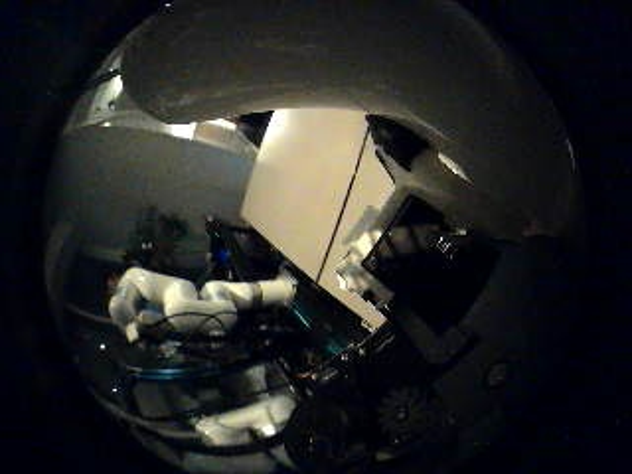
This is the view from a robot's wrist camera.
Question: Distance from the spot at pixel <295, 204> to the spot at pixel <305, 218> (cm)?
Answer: ~8.5 centimeters

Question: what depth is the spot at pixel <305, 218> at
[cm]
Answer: 49.7 centimeters or so.

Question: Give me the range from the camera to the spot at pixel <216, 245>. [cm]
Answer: Its depth is about 104.8 centimeters.

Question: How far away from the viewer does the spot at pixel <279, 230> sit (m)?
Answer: I'd say 0.600 meters.

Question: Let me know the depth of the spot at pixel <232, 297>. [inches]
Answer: That's 16.7 inches.

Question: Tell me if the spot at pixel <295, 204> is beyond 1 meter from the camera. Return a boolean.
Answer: False

